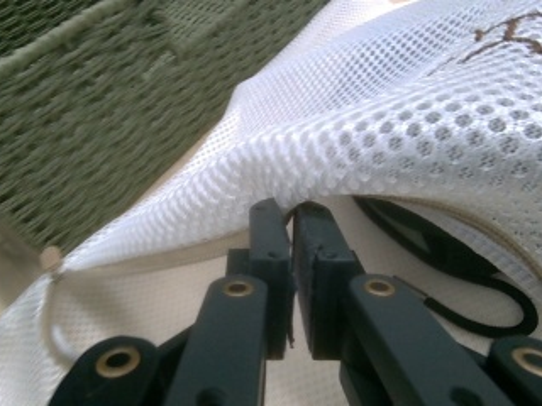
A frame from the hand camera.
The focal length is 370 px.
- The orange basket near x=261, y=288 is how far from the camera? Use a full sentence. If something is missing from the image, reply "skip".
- skip
- distance from camera to the green woven basket near x=63, y=109? Use a full sentence. If something is missing from the image, reply "skip".
- The distance between the lens and the green woven basket near x=63, y=109 is 0.197 meters.
